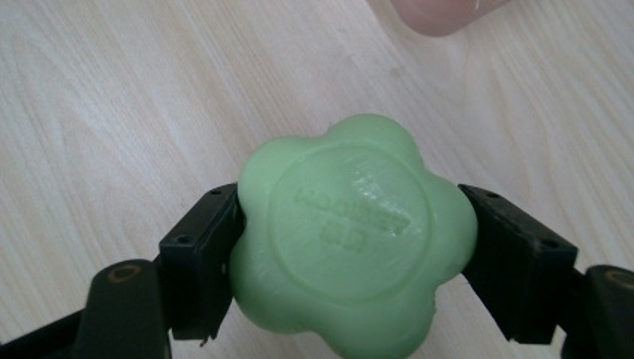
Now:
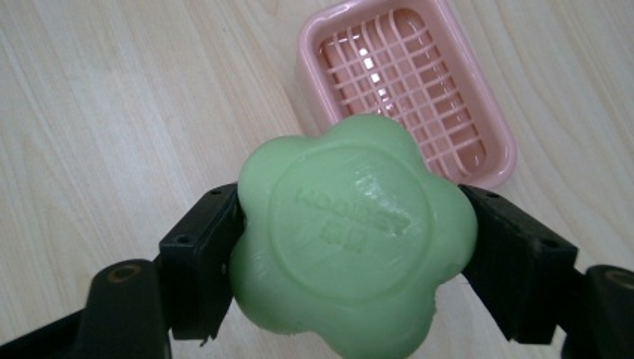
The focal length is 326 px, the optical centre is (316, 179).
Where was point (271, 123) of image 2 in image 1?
out of view
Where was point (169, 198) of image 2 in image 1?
[171, 21]
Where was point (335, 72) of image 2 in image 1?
out of view
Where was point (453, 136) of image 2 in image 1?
out of view
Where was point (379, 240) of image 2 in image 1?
moved
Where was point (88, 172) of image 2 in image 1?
out of view
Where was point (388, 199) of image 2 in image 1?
moved
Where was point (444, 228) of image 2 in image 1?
moved
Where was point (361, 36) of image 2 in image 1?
out of view
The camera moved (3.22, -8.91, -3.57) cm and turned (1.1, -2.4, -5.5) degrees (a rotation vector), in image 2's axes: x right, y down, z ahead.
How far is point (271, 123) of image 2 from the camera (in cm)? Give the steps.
In image 1: out of view, so can't triangulate
Depth: about 19.8 cm
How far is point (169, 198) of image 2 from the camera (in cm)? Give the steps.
In image 1: (171, 21)
Lens distortion: small
Corrected for the turn = (171, 21) rotated by (-1.1, 2.4, 5.5) degrees = (203, 19)
Shift in y = 19 - 198 = -179 px
Pixels from centre = 19 - 179 = -160 px
Depth = (focal length * move down - pixels from centre * move ahead) / shift = (326 * (-8.91) - (-160) * (-3.57)) / (-179) = (-2904.66 - 571.2) / (-179) = -3475.86 / (-179) = 19.4 cm
